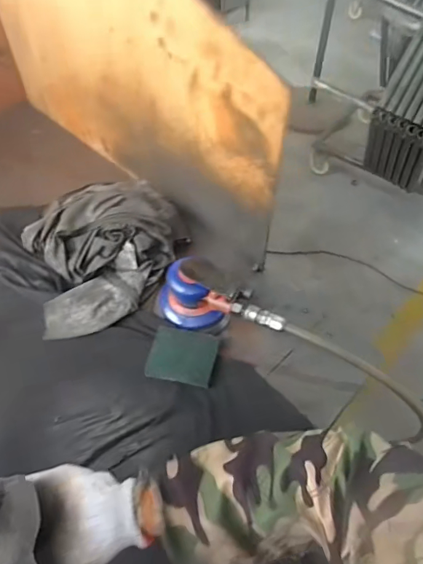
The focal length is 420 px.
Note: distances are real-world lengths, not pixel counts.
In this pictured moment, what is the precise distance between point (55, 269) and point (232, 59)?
389 mm

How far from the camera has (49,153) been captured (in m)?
0.888

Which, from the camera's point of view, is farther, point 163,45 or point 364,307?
point 364,307

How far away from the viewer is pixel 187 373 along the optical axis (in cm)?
56.1

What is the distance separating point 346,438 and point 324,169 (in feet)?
5.229

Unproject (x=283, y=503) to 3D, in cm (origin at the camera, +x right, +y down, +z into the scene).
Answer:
(6.1, 19.0, 35.4)

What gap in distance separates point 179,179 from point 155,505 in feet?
1.626

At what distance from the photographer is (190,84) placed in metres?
0.562

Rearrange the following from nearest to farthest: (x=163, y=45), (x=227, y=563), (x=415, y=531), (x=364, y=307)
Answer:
(x=415, y=531) < (x=227, y=563) < (x=163, y=45) < (x=364, y=307)

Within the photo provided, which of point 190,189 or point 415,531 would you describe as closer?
point 415,531

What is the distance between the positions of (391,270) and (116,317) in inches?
57.34

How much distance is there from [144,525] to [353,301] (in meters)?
1.233

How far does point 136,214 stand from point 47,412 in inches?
12.07

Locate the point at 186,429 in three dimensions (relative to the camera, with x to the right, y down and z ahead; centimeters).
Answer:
(-3.0, 18.3, 52.0)

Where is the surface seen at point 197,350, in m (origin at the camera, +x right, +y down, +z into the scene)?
(-0.018, 0.093, 0.568)

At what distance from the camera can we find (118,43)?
2.057ft

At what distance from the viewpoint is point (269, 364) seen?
0.585 metres

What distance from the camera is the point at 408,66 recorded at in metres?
1.171

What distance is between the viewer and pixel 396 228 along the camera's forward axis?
5.638 feet

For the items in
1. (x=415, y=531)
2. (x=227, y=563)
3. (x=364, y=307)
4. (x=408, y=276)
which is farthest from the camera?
(x=408, y=276)

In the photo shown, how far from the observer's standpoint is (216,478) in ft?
1.234

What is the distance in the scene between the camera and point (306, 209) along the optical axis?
1.857m

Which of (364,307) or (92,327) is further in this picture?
(364,307)
